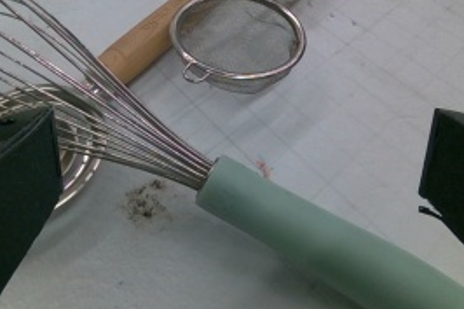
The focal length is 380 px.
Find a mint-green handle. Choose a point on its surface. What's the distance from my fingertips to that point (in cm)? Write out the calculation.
Where the fingertips would meet: at (234, 125), depth ≈ 11.4 cm
Mint-green handle: at (375, 273), depth ≈ 13.3 cm
Forward = object depth - fingertip depth = 13.3 - 11.4 = 1.9 cm
Right of the fingertips ≈ 5.2 cm
Down from the fingertips ≈ 5.3 cm
Total distance = sqrt(forward^2 + right^2 + down^2) = sqrt(1.9^2 + 5.2^2 + 5.3^2) = 7.7 cm
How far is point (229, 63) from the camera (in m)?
0.22
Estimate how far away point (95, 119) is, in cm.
17.5
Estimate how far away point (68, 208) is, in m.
0.17
